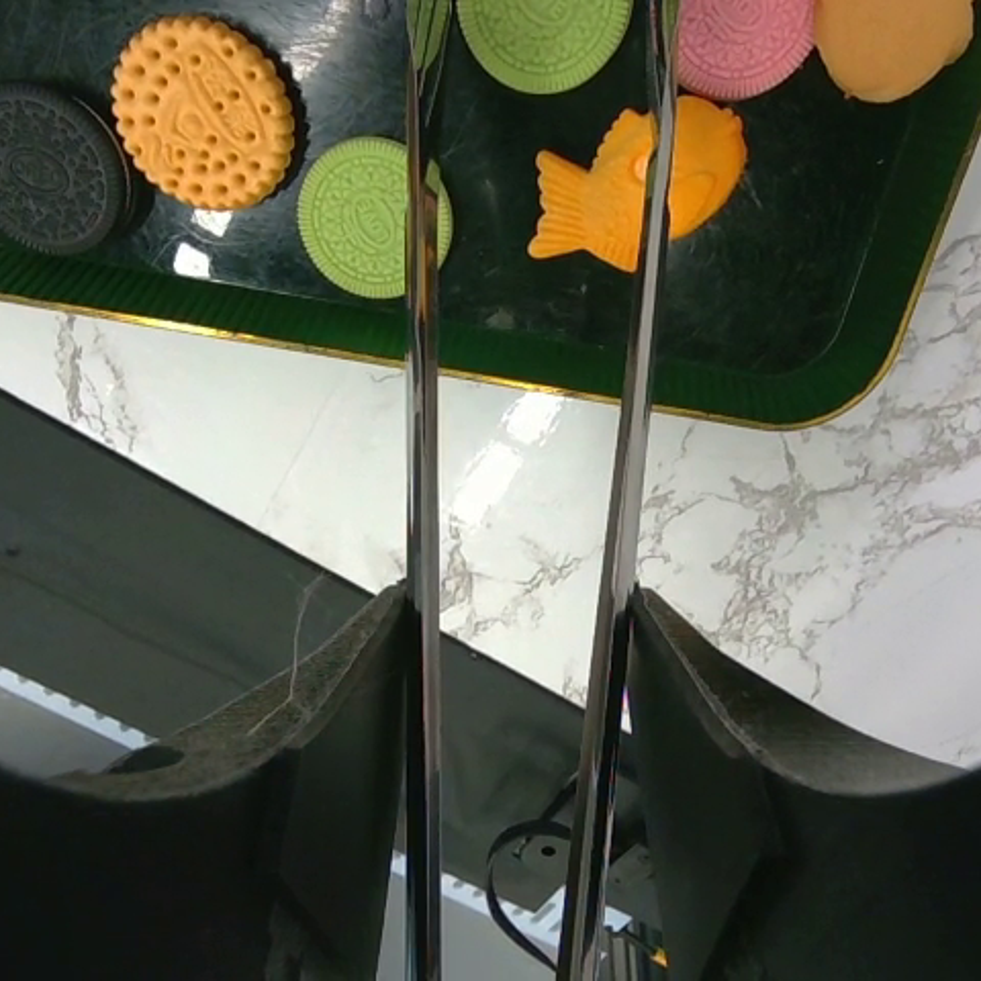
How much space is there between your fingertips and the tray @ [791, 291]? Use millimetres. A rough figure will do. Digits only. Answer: 145
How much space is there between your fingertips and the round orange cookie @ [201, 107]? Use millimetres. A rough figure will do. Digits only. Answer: 163
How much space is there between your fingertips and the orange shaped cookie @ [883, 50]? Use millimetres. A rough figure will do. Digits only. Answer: 164
